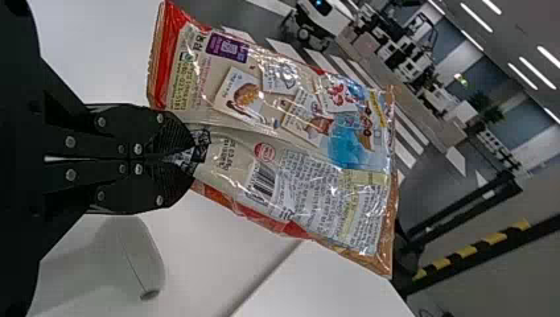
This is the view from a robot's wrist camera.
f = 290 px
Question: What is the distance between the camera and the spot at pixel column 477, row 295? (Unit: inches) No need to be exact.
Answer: 73

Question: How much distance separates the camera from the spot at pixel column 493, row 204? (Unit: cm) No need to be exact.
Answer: 173

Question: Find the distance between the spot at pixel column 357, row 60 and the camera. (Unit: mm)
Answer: 6119

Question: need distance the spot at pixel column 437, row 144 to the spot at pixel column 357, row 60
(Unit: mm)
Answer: 2411

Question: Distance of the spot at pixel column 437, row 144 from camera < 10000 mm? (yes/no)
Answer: Yes

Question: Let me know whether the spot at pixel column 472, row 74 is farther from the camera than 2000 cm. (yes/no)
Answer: No

